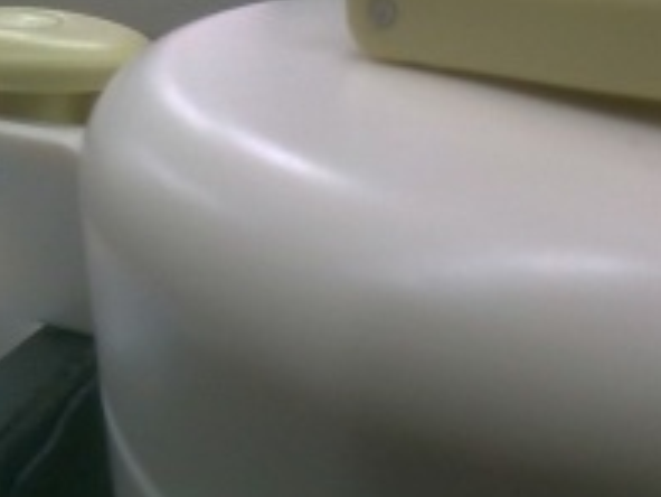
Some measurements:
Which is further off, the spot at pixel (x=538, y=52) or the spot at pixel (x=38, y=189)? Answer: The spot at pixel (x=38, y=189)
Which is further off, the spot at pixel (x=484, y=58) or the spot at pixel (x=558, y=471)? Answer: The spot at pixel (x=484, y=58)
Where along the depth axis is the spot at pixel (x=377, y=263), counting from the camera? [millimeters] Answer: 49 mm
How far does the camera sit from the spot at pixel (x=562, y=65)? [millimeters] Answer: 63 mm
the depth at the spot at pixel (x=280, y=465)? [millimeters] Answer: 54 mm
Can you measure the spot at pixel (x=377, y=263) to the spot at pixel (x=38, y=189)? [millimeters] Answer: 51 mm
